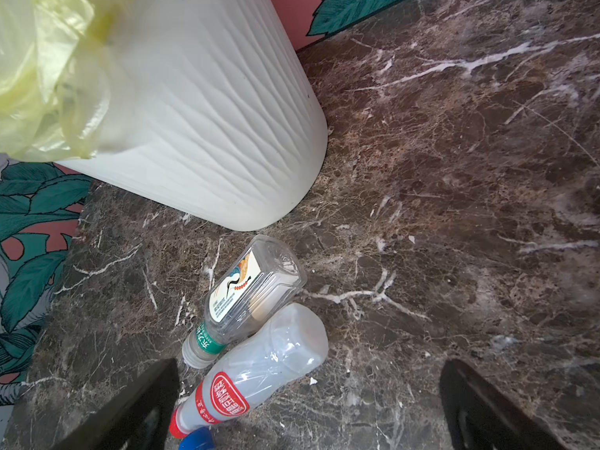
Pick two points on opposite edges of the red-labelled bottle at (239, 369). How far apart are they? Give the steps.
Real size ≈ 5.4 cm
Edge pixels: (226, 353), (265, 400)
Size in the image = √((265 - 226)² + (400 - 353)²) = 61 px
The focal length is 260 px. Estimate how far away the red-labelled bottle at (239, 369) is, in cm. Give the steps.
Depth = focal length · real size / size in the image = 260 · 5.4 / 61 = 23.0 cm
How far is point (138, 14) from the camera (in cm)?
14.0
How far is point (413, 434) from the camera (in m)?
0.21
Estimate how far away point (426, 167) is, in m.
0.28
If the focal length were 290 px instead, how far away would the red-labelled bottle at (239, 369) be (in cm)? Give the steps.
Depth = focal length · real size / size in the image = 290 · 5.4 / 61 = 25.7 cm
